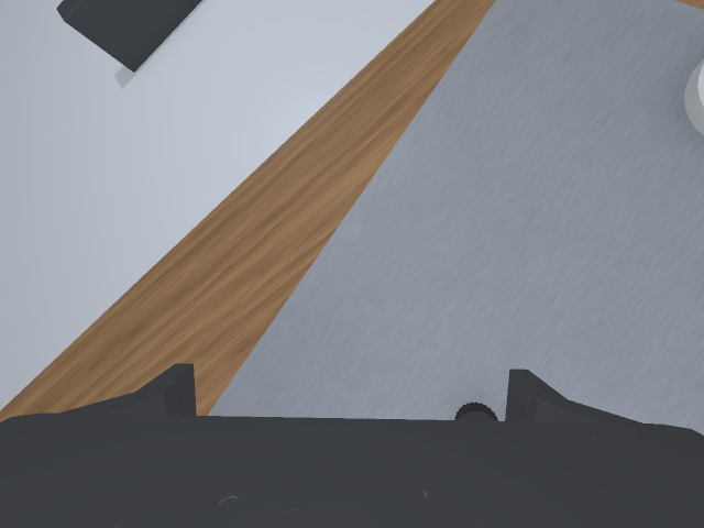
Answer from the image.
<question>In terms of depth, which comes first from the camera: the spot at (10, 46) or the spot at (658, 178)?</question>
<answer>The spot at (658, 178)</answer>
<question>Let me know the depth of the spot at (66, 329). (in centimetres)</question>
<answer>134.5 cm</answer>
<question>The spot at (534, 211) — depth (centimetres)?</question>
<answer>29.9 cm</answer>
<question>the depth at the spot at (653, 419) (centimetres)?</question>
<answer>25.8 cm</answer>
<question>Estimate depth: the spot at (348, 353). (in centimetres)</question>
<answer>32.9 cm</answer>
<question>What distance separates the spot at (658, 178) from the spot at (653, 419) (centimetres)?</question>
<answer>17.9 cm</answer>
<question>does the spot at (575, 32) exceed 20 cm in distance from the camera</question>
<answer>Yes</answer>
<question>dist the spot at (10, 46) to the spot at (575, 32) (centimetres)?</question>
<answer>238.2 cm</answer>
